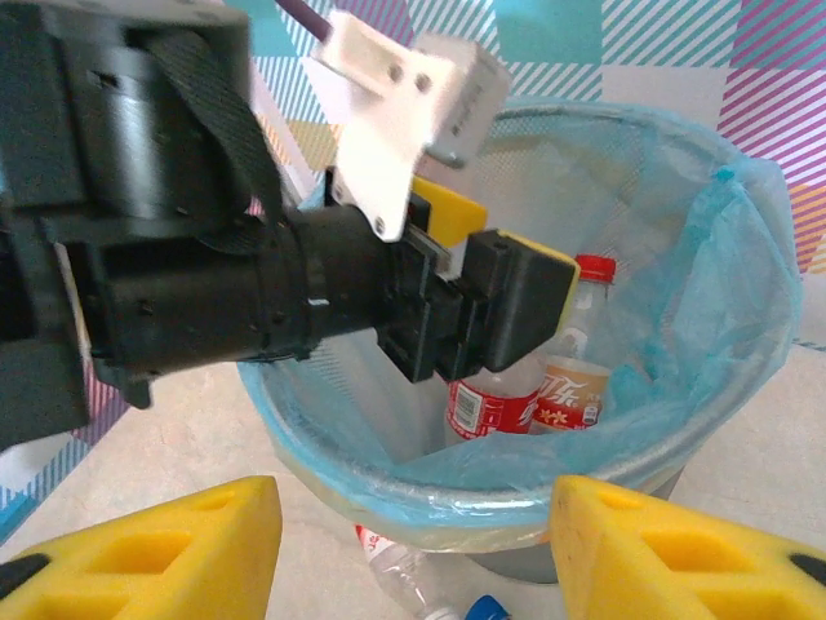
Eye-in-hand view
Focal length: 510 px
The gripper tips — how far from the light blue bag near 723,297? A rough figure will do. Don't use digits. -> Twenty centimetres.
